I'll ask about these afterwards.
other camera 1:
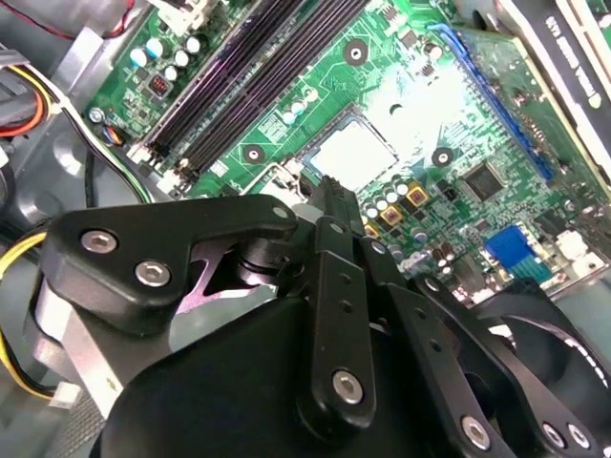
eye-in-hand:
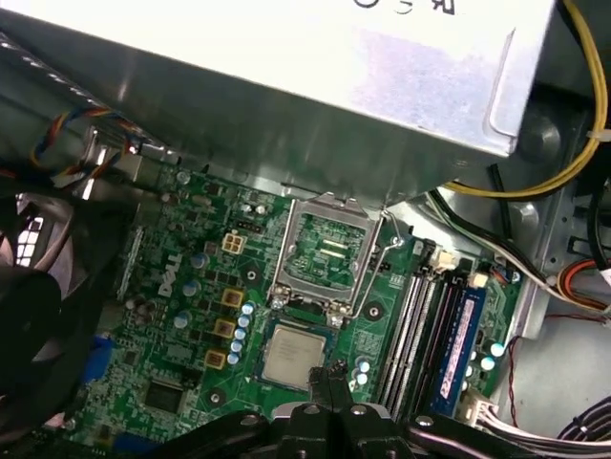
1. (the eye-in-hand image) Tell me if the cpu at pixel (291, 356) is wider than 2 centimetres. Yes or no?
Yes.
